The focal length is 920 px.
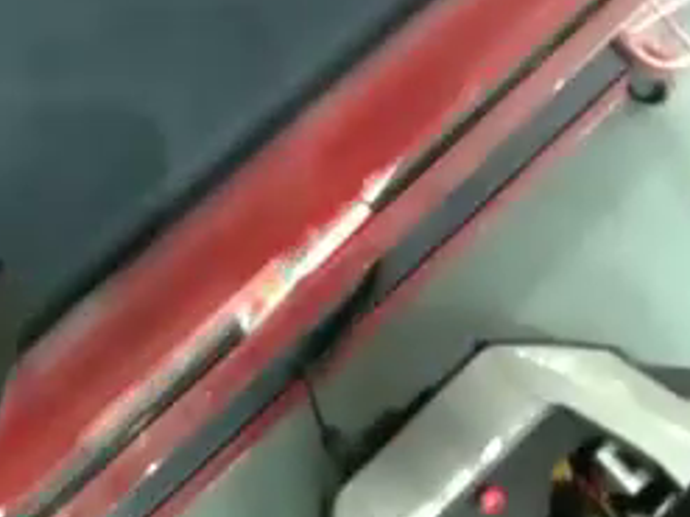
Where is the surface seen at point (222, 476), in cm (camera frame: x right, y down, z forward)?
(-15.8, 28.0, 114.7)

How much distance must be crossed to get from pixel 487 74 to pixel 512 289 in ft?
3.209

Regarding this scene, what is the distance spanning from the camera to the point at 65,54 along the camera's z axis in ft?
0.797

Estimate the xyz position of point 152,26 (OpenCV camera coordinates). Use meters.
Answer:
(-0.052, -0.062, 0.248)

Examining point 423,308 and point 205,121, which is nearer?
point 205,121

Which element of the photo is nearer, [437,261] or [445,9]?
[445,9]

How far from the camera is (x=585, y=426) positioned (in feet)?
3.316

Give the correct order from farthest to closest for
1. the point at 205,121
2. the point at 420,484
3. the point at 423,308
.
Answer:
1. the point at 423,308
2. the point at 420,484
3. the point at 205,121

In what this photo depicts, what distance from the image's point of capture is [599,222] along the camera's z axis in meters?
1.274

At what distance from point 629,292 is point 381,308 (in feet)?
1.141

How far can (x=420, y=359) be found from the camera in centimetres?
120.0

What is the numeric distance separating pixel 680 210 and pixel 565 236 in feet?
0.566

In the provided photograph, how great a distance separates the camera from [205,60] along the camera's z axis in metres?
0.247

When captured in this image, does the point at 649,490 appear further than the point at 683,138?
No

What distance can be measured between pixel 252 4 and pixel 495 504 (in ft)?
2.673

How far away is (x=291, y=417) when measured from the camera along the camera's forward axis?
1171mm

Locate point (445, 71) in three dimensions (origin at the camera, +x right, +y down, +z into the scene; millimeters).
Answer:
(28, -53, 268)

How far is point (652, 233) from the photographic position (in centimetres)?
128.2

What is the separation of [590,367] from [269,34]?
0.830m

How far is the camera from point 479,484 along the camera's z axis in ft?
3.176

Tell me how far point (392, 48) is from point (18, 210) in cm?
10.9

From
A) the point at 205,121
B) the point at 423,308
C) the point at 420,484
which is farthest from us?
the point at 423,308

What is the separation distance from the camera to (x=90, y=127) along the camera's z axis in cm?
23.8
